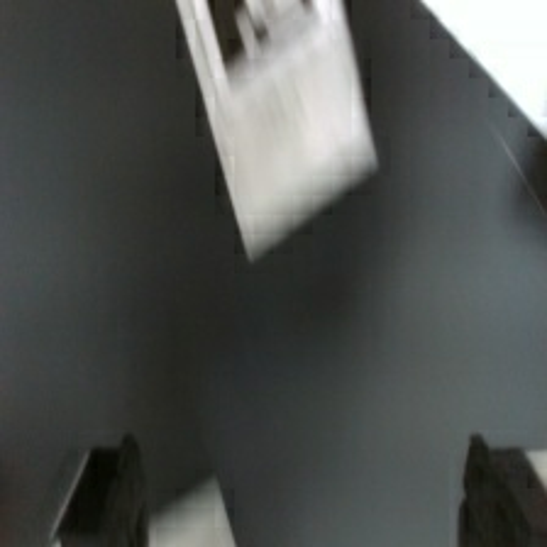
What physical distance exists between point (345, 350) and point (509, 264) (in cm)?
5.5

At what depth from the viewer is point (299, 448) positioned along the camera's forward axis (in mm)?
130

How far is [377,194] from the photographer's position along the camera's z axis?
0.12m

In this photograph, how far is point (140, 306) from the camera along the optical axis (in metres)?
0.12

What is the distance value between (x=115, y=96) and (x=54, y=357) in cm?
5.0

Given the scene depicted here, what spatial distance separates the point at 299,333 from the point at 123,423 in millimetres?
59

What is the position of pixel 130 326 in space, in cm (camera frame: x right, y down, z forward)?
(-4.6, 1.0, 12.2)

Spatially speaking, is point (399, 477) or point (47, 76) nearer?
point (47, 76)

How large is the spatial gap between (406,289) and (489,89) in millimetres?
42

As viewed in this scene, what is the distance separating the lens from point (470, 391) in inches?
5.13

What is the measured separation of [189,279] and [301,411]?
4.4cm

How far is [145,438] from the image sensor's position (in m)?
0.13

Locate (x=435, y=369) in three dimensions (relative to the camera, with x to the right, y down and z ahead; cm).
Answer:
(5.3, 1.9, 12.9)

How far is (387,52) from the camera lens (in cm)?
11.5

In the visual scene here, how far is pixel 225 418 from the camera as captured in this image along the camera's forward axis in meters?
0.13

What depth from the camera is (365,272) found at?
124 mm

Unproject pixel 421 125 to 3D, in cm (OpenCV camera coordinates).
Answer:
(4.4, -2.5, 11.8)

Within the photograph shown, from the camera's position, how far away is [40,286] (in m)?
0.12

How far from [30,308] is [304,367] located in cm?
8.6
